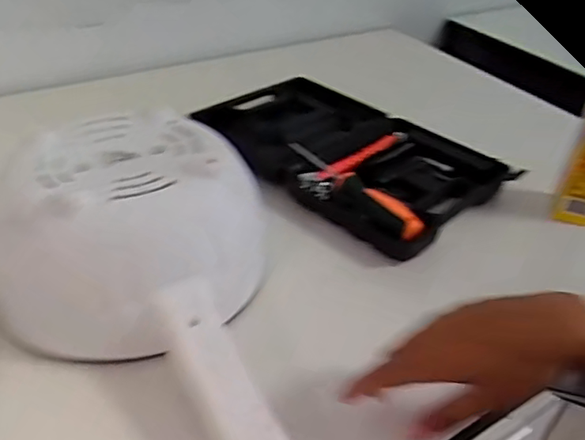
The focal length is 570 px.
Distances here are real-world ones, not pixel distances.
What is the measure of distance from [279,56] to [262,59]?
30 millimetres

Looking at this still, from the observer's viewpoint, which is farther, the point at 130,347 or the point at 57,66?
the point at 57,66

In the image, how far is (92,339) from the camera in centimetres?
42.0

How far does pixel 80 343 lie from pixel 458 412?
272mm

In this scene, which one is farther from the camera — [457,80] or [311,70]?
[311,70]

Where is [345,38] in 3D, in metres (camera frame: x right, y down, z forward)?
(0.098, -0.332, 1.038)

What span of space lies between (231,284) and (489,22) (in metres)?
0.972

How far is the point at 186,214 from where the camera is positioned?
0.433 m

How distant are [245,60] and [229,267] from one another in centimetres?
59.4

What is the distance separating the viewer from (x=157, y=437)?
1.268 ft

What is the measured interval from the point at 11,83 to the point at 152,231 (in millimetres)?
587

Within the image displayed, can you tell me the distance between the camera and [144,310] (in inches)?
16.06

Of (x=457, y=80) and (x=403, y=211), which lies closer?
(x=403, y=211)

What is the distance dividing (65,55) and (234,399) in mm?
644

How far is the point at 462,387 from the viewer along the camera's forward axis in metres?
0.337

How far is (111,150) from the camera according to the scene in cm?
47.1

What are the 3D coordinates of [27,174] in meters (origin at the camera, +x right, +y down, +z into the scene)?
(-0.204, -0.035, 0.437)

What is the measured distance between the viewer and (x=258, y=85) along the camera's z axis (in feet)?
3.460

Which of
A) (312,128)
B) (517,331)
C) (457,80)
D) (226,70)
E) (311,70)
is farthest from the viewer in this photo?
(311,70)

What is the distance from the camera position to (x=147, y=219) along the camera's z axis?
42.0 cm

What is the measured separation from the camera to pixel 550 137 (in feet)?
2.509

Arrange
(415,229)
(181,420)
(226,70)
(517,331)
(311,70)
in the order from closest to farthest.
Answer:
(517,331)
(181,420)
(415,229)
(226,70)
(311,70)

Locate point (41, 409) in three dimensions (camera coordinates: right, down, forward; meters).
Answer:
(-0.177, 0.133, 0.399)
